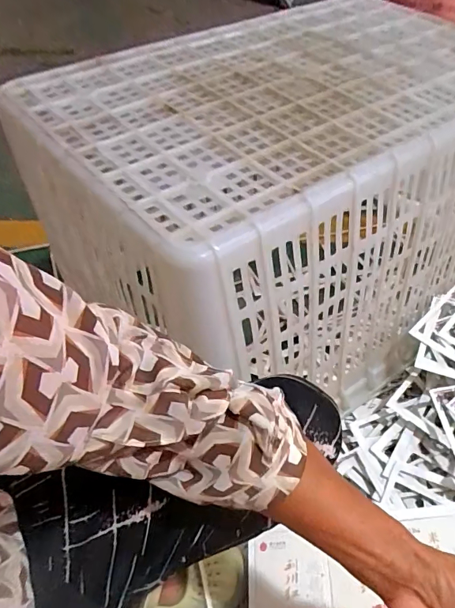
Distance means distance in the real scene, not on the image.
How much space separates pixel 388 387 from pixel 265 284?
1.321 feet

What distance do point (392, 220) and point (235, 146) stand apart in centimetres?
20.2

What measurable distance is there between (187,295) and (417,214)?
32.2 cm

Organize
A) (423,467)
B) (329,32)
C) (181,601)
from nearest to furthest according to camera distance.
(181,601) → (423,467) → (329,32)

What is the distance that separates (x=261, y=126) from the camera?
1.856 ft

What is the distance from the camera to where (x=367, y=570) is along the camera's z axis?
27.9 cm

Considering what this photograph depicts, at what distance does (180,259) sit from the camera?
0.42 m

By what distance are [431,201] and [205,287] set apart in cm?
33.6

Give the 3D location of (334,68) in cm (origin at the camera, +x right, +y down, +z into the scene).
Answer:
(15.8, -31.8, 67.7)

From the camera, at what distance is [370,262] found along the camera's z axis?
55.5 centimetres

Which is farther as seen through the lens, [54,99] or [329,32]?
[329,32]

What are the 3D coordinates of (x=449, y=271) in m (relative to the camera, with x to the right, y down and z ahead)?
(0.391, -0.053, 0.744)

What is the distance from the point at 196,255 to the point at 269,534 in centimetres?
37.6

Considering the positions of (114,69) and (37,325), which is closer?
(37,325)

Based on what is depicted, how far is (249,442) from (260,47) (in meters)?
0.64

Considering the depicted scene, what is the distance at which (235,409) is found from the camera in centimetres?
29.2

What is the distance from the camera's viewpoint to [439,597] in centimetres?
25.5

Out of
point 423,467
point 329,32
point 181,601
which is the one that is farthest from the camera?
point 329,32

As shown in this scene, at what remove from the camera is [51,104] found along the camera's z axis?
0.64 metres

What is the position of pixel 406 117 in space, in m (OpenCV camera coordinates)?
(0.220, -0.216, 0.555)

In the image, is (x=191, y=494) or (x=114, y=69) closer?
(x=191, y=494)

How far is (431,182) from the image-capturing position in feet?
1.82

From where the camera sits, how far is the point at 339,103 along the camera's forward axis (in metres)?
0.60
